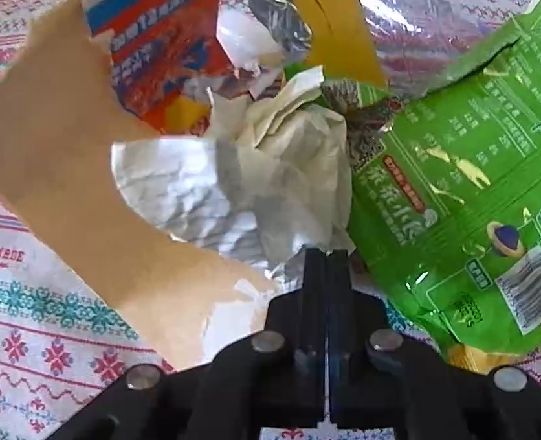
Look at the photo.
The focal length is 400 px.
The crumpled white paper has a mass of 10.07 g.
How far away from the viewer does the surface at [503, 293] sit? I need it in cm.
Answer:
Maybe 13.5 cm.
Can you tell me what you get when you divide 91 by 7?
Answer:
13
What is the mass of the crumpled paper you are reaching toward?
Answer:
10.07 g
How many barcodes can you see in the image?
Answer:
There is one barcode visible.
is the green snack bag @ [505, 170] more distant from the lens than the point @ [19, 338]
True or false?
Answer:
False.
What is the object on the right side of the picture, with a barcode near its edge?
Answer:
It is a green plastic snack bag with white printing on it.
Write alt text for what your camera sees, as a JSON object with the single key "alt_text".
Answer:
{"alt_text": "A black gripper reaching toward crumpled white paper among brown cardboard and empty wrappers on a patterned cloth."}
